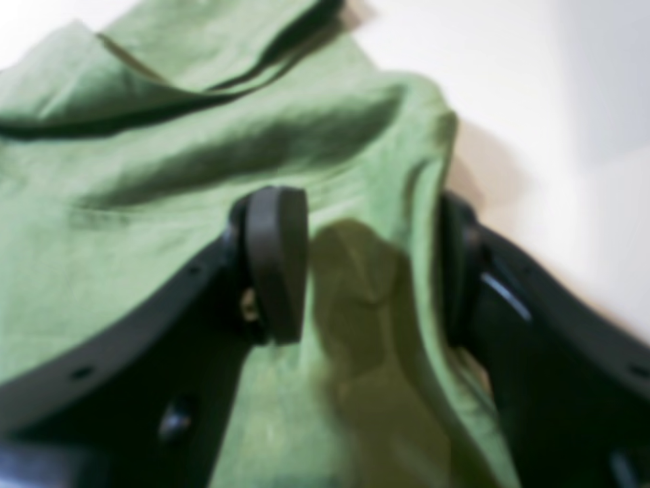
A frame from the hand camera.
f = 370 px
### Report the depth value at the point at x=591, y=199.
about 10.3 cm

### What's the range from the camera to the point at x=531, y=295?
about 6.6 cm

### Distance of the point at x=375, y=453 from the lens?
about 9.5 cm

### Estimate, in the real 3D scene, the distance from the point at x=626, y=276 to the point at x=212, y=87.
about 14.3 cm

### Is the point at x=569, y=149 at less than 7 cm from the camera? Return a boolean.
false

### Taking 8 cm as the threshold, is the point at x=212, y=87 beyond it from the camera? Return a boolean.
true

